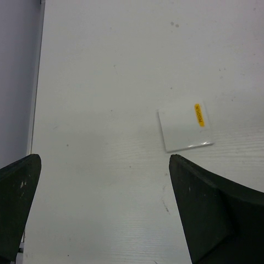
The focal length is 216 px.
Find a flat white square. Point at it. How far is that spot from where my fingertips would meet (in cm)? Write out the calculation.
Where the fingertips would meet: at (104, 158), depth ≈ 14.9 cm
Flat white square: at (185, 129), depth ≈ 34.9 cm
Ahead = object depth - fingertip depth = 34.9 - 14.9 = 20.0 cm
Right of the fingertips ≈ 12.5 cm
Down from the fingertips ≈ -2.5 cm
Straight-line distance = √(ahead² + right² + down²) = √(20.0² + 12.5² + (-2.5)²) = 23.7 cm
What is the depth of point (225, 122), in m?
0.345
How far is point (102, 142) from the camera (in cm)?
39.6
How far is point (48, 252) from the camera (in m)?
0.375
